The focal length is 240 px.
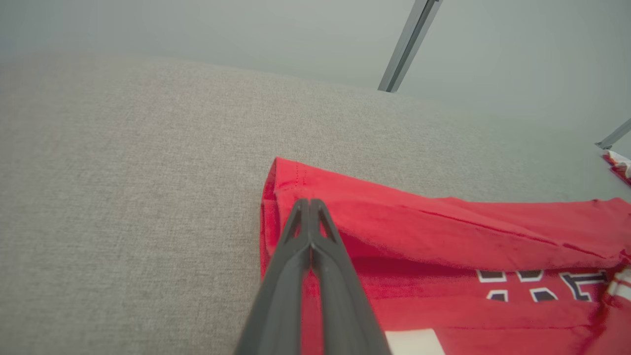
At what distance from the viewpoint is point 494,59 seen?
0.646 m

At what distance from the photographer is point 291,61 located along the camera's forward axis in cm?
59.0

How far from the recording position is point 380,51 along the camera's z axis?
602 mm

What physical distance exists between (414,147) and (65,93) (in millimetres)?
353

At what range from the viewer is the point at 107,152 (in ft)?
0.570

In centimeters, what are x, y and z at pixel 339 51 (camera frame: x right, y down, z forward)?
(6.0, -33.7, 58.9)

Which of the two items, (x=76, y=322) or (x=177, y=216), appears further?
(x=177, y=216)

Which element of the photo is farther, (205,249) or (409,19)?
(409,19)

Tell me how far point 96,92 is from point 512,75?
37.25 inches

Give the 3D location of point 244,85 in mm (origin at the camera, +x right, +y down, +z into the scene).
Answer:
(-84, -121, 282)

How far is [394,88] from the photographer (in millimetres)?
687

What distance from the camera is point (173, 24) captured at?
501 millimetres

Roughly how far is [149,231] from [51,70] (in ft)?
0.858

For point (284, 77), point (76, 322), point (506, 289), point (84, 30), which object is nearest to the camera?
point (76, 322)

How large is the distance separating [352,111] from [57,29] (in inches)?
26.44

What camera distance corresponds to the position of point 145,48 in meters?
0.527

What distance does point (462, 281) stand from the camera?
16.3 cm

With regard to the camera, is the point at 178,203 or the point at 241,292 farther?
the point at 178,203

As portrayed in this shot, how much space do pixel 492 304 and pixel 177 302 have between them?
19.4 centimetres

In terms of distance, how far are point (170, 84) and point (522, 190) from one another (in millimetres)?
402

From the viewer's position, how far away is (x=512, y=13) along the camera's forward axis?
0.562 m

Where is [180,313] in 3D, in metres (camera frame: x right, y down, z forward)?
(-0.069, 0.064, 0.119)

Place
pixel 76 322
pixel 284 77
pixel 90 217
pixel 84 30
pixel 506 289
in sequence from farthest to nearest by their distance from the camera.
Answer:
pixel 84 30 → pixel 284 77 → pixel 506 289 → pixel 90 217 → pixel 76 322
